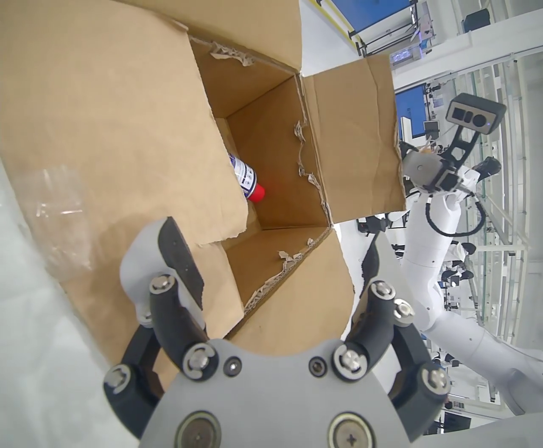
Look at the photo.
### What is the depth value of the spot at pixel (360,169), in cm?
31.6

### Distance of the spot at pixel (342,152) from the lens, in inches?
12.4

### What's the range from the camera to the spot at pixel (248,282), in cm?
22.0

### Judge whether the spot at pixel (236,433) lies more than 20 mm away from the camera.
yes

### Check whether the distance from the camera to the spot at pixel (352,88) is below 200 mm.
no

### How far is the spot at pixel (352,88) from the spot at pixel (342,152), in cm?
9.0

